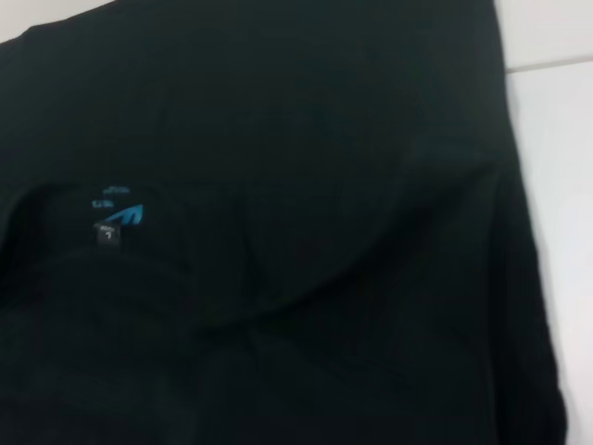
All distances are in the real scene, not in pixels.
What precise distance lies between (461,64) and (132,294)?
234 mm

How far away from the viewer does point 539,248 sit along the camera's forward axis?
254 millimetres

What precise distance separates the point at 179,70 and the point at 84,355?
0.226m

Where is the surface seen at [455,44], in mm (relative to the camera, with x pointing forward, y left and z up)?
(338, -92, 108)

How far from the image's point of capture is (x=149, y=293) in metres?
0.325

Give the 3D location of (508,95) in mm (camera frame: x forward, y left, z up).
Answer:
(305, -111, 70)

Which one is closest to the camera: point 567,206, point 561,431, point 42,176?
point 561,431

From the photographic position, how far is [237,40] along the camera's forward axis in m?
0.425

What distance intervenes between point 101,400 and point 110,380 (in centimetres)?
1.0

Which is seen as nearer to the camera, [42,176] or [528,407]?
[528,407]

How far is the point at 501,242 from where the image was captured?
0.866ft

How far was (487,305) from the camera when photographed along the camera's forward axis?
0.250 meters

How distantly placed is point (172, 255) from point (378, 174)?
0.129 meters

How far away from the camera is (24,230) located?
0.394m

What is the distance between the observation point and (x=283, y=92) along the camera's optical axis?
1.230ft

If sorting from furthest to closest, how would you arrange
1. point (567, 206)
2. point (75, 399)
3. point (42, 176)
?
point (42, 176) > point (75, 399) > point (567, 206)

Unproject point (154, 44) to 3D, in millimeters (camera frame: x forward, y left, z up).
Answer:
(467, 122, 148)

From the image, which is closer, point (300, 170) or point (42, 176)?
point (300, 170)

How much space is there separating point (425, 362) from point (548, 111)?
145 mm

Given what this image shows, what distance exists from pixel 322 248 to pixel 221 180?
0.092 metres

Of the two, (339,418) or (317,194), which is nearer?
(339,418)

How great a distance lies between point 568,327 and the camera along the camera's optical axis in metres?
0.234

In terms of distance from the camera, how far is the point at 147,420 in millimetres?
280
